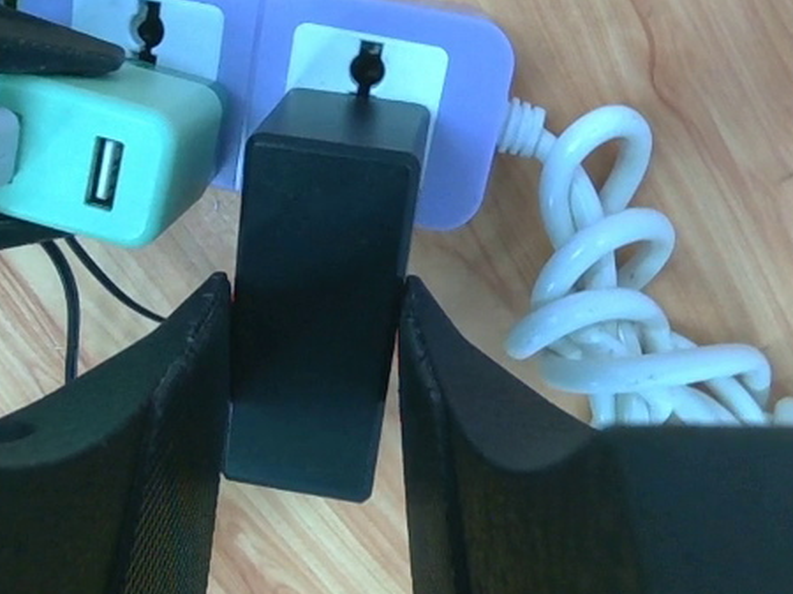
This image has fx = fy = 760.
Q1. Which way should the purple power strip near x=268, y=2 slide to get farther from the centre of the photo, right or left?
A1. Left.

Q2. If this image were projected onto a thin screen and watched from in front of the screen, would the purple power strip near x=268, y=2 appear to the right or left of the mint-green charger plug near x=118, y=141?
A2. Right.

